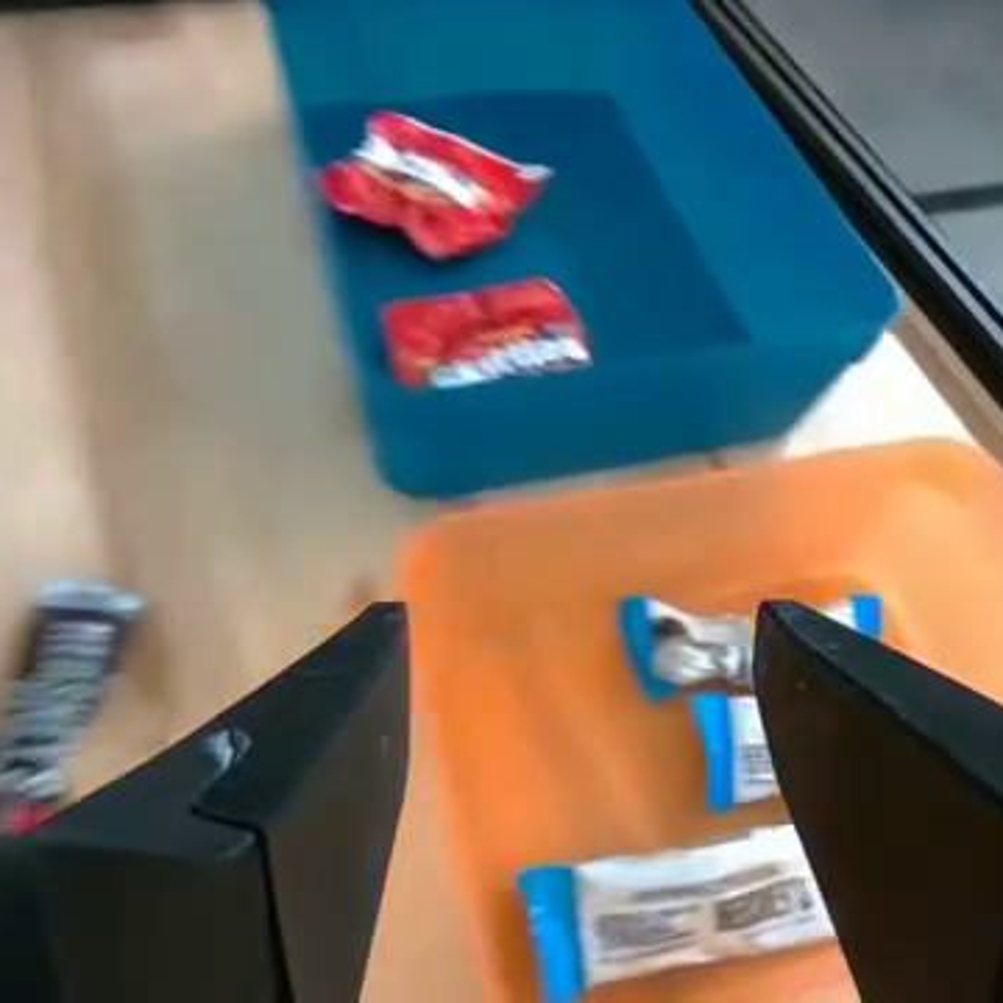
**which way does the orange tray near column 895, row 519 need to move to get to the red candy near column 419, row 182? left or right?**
left

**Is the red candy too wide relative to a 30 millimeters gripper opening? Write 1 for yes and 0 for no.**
1

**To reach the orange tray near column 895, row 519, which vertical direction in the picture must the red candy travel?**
down

